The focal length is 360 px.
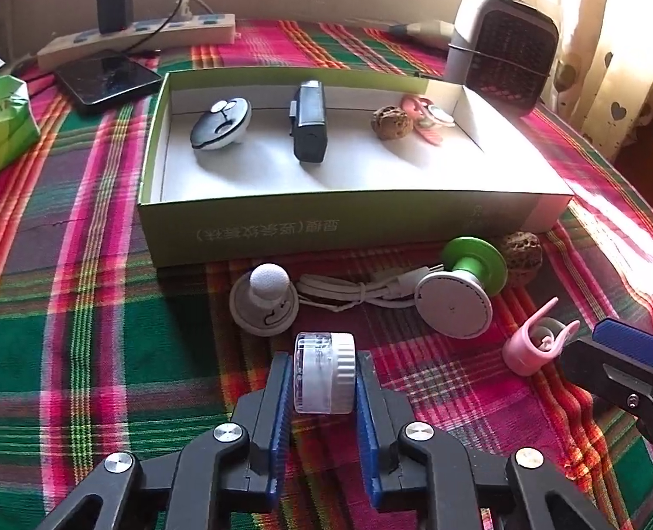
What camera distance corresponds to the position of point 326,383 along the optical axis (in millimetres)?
103

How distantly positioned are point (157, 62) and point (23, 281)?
0.910 ft

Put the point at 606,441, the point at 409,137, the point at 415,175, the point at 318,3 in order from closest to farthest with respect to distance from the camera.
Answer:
the point at 606,441, the point at 415,175, the point at 409,137, the point at 318,3

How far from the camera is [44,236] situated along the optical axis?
14.5cm

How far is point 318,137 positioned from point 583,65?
50.8 cm

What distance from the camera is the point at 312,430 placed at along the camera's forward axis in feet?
0.377

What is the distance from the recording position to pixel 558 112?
0.452 metres

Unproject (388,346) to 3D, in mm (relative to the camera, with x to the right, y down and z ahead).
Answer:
(25, 33, 141)

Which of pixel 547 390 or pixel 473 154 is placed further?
pixel 473 154

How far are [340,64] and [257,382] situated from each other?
343 mm

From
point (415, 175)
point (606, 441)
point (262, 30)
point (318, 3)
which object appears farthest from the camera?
point (318, 3)

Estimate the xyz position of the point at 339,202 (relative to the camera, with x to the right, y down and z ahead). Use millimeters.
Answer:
(5, -25, 143)

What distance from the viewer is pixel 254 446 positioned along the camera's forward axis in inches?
2.92

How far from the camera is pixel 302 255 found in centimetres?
16.2

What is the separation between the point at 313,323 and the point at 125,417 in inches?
3.20

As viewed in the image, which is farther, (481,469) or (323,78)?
(323,78)

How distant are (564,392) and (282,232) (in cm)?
15.1

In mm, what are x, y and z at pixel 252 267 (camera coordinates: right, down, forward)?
(-32, 1, 153)

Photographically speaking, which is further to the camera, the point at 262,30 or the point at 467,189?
the point at 262,30

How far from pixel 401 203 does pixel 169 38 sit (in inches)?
14.09

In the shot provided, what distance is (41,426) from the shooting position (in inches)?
3.64

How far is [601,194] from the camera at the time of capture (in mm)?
282

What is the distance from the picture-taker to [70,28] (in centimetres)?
35.9
